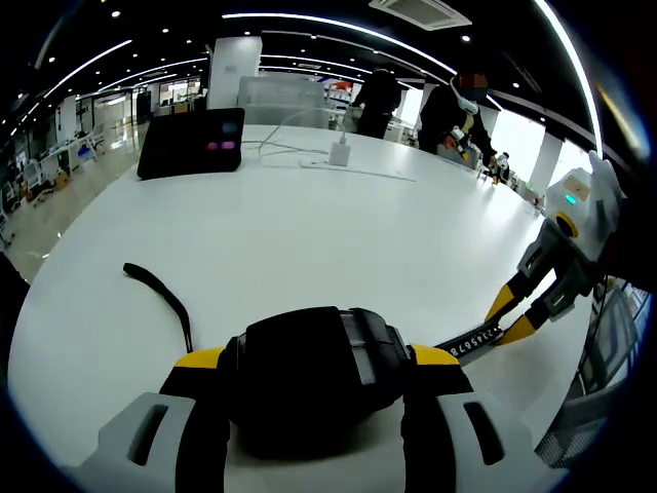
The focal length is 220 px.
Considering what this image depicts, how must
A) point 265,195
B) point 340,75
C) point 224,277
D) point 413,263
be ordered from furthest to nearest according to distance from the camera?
1. point 340,75
2. point 265,195
3. point 413,263
4. point 224,277

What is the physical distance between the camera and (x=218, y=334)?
5.61 inches

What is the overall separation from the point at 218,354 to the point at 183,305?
88 mm

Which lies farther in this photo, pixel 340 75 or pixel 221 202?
pixel 340 75

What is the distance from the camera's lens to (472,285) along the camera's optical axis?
0.789 feet

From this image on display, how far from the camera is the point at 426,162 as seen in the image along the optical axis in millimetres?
809

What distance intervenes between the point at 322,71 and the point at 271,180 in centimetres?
682.2

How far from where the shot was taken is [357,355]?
6.5 cm

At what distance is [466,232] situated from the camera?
35.5cm

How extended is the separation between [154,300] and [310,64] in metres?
7.003

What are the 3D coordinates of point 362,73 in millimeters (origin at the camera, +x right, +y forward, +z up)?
(1128, 4677, 5142)

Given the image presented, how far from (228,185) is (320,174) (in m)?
0.187

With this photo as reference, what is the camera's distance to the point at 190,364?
2.89 inches

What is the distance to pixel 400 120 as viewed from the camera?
16.058 feet

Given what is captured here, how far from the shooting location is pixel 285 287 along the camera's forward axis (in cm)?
19.2

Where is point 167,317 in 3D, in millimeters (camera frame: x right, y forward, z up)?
(-129, 139, -55)

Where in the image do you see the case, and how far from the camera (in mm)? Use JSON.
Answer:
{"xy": [313, 376], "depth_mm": 62}

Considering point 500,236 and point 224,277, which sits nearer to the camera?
point 224,277
